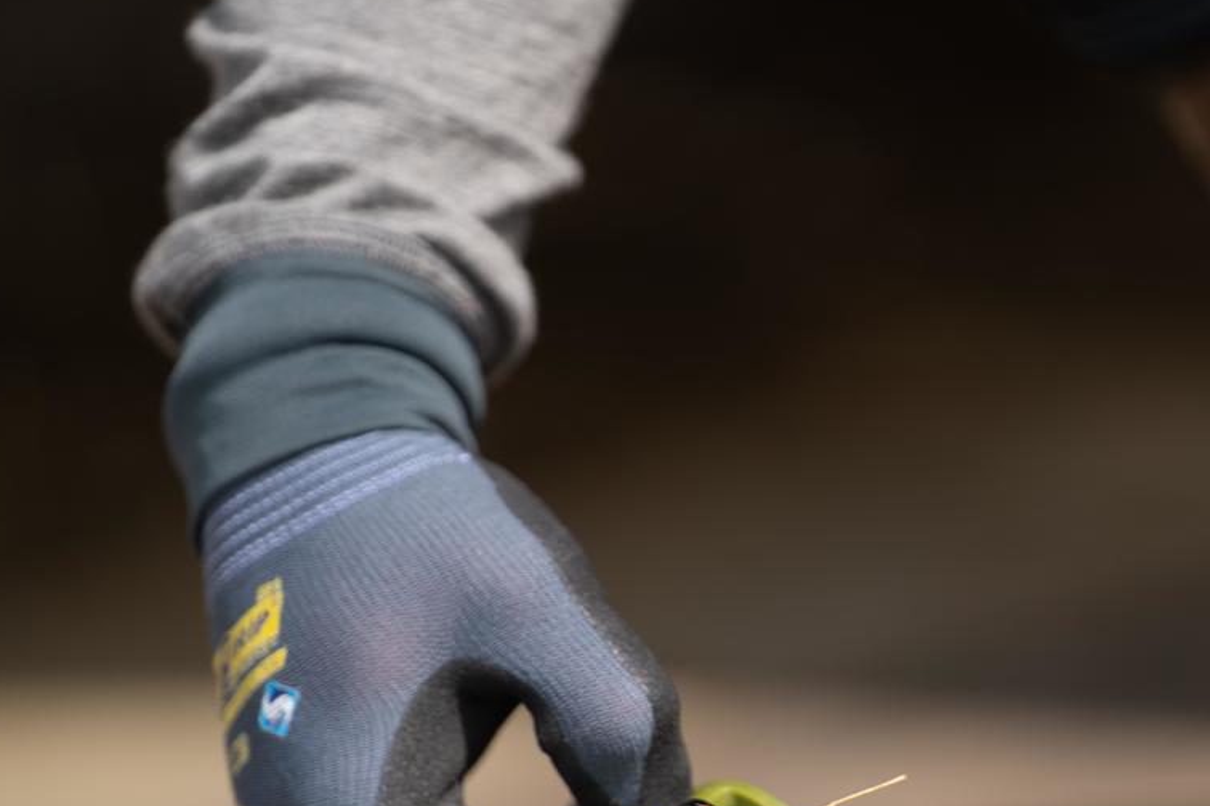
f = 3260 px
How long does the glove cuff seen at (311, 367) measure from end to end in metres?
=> It measures roughly 0.078 m.
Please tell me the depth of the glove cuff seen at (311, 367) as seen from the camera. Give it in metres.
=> The camera is 0.828 m from the glove cuff seen at (311, 367).
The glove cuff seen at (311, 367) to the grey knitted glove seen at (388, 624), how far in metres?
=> The distance is about 0.073 m.
